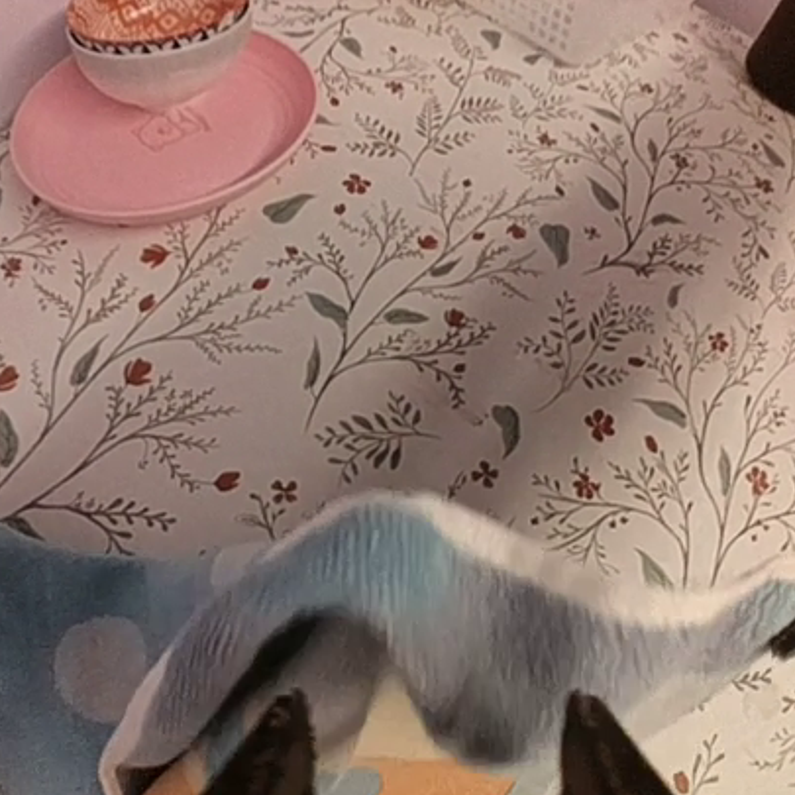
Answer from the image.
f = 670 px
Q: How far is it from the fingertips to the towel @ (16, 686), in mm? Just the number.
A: 230
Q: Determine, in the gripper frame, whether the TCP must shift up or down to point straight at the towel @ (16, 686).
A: down
